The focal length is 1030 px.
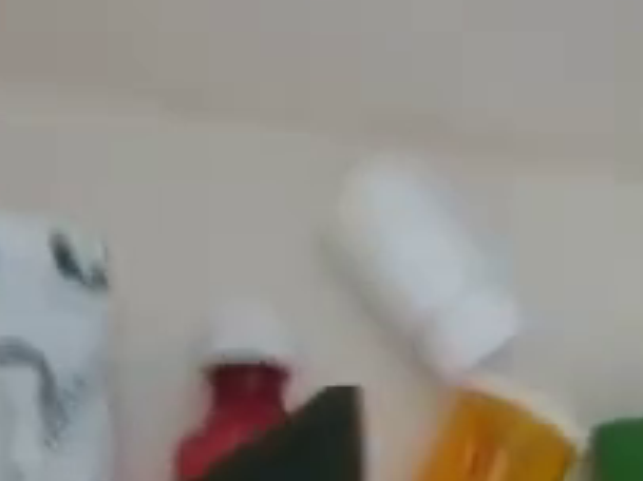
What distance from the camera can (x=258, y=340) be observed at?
13.03 inches

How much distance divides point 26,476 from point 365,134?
157 millimetres

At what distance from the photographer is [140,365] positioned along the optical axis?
32.5 cm

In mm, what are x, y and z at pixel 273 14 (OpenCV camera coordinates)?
(-12, -65, 301)

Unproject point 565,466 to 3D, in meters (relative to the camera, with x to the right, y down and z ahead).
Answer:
(0.076, 0.071, 0.311)

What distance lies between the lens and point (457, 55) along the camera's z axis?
0.313 m

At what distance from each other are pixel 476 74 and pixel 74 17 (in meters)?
0.121

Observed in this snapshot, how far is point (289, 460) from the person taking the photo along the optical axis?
8.5cm

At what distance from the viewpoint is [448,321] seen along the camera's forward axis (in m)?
0.343

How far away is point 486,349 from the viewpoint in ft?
1.117

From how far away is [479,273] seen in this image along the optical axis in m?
0.351

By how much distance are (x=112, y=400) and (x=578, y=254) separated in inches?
6.52

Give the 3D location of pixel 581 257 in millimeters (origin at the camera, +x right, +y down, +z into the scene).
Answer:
(94, 6, 361)

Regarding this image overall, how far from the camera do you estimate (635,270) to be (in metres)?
0.362

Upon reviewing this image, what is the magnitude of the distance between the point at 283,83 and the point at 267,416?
10.5cm

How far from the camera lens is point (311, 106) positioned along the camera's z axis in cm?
34.5
